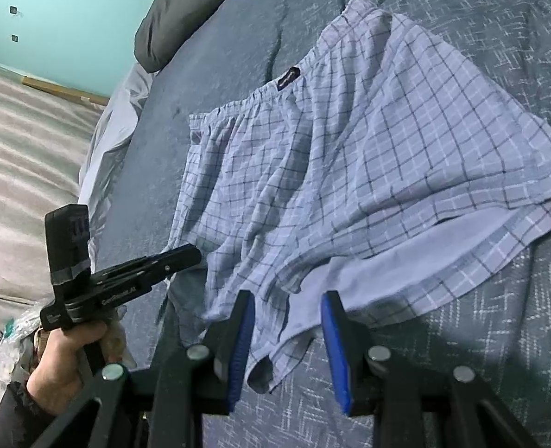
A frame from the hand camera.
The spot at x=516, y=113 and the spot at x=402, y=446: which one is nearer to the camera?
spot at x=402, y=446
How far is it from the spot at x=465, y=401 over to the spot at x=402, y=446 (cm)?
2.5
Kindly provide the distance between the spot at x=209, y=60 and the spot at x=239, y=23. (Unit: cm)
10.7
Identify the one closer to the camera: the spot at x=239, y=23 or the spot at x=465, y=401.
spot at x=465, y=401
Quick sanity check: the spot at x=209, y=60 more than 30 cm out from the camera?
yes
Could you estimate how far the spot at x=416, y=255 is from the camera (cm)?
12.7
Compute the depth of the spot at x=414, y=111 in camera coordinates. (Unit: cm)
14.7
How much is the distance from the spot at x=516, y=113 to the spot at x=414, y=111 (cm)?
6.4
